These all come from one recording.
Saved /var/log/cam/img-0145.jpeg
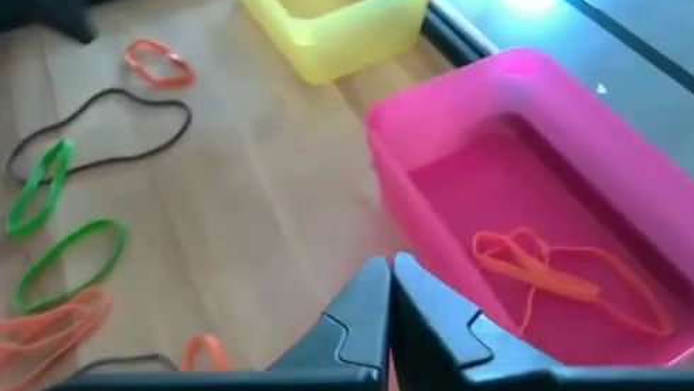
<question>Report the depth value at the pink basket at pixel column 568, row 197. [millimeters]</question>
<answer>296</answer>
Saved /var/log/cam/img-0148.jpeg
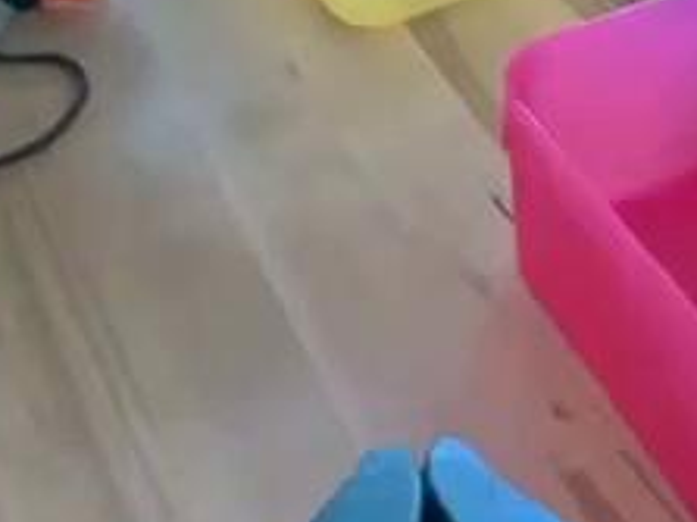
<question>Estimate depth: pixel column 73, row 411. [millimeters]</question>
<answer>276</answer>
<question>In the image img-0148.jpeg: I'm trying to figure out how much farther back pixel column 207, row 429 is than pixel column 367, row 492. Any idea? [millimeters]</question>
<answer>183</answer>
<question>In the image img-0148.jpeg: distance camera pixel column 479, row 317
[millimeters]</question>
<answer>291</answer>
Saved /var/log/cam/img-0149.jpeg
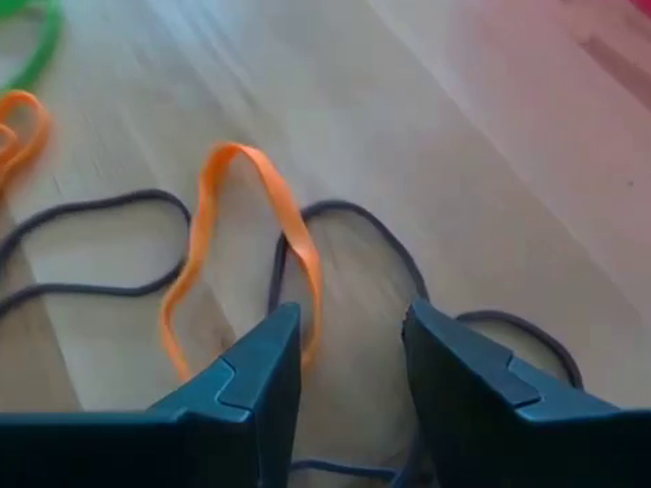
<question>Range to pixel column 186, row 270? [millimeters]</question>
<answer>121</answer>
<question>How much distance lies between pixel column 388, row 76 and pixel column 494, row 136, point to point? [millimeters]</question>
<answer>38</answer>
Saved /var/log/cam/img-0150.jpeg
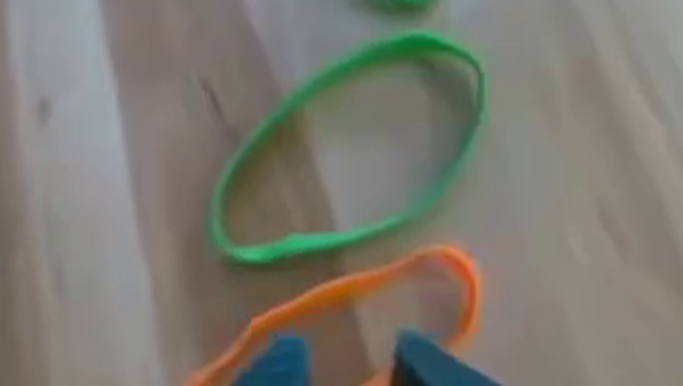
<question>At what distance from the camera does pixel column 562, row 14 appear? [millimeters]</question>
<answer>179</answer>
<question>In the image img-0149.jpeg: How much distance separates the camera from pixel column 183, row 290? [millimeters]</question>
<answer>120</answer>
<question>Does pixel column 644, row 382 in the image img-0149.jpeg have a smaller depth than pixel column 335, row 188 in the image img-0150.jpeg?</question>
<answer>Yes.</answer>
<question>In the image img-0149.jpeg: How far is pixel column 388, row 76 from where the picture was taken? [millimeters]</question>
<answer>139</answer>
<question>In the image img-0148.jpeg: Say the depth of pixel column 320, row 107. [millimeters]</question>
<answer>348</answer>
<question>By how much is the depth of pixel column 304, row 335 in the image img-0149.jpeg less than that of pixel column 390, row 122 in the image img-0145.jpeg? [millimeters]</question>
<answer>160</answer>
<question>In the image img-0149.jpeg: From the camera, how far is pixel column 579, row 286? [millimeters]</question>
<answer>113</answer>
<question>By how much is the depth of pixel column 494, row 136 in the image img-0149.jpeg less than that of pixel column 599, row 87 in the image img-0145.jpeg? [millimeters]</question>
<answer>1403</answer>
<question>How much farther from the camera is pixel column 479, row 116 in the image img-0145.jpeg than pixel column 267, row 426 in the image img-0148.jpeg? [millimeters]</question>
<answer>46</answer>
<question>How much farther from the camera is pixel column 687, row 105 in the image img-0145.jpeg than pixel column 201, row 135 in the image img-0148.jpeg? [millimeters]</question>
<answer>1126</answer>
